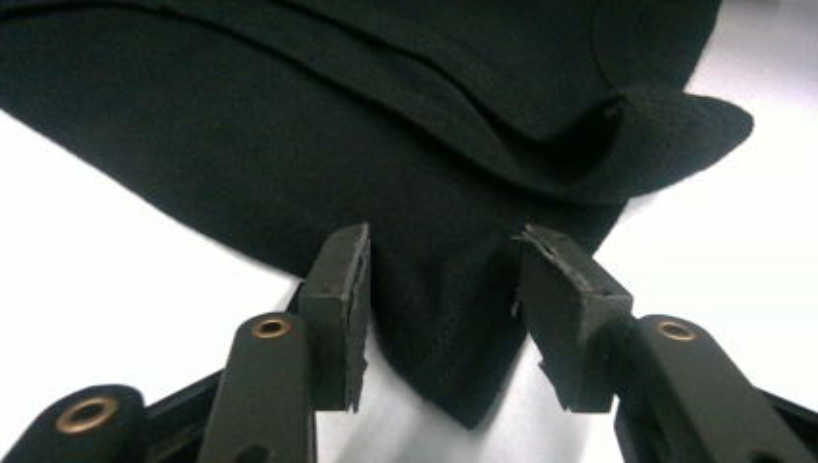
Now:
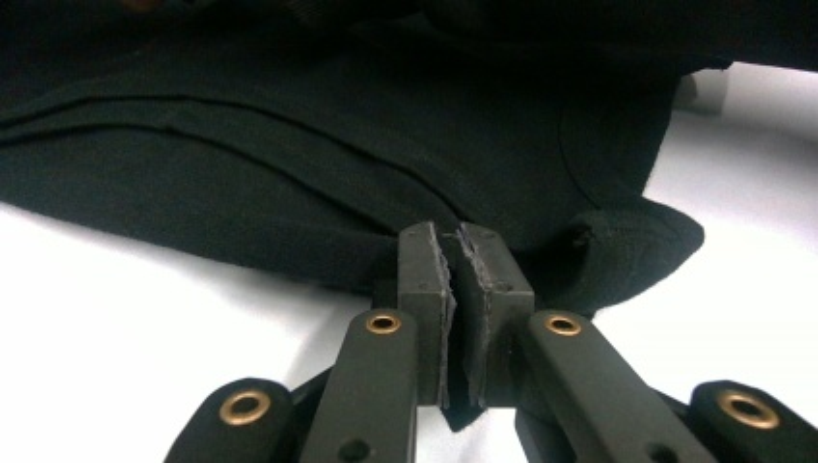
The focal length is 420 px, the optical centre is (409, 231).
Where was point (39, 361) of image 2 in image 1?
[18, 230]
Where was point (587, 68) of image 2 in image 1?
out of view
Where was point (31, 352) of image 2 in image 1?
[9, 220]
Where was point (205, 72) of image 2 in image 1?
out of view
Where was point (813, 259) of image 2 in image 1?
out of view
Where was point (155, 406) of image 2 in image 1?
[141, 280]
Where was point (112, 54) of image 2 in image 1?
out of view
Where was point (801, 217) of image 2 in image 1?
out of view
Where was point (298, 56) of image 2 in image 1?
out of view
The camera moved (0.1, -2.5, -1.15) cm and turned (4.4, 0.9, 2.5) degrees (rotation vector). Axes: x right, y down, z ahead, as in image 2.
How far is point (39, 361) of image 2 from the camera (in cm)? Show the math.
Same point in image 1: (18, 230)
Lens distortion: small
With the camera's turn undone = (18, 230) rotated by (-4.4, -0.9, -2.5) degrees = (5, 280)
Disparity in y = 280 - 361 = -81 px
Pixels from centre = 280 - 231 = 49 px
Depth = (focal length × move down - pixels from centre × move ahead) / disparity = (420 × (-2.5) - 49 × (-1.15)) / (-81) = (-1050 - (-56.35)) / (-81) = -993.65 / (-81) = 12.3 cm
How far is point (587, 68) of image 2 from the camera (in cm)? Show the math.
Same point in image 1: out of view, so can't triangulate
Depth by eye ≈ 20.4 cm
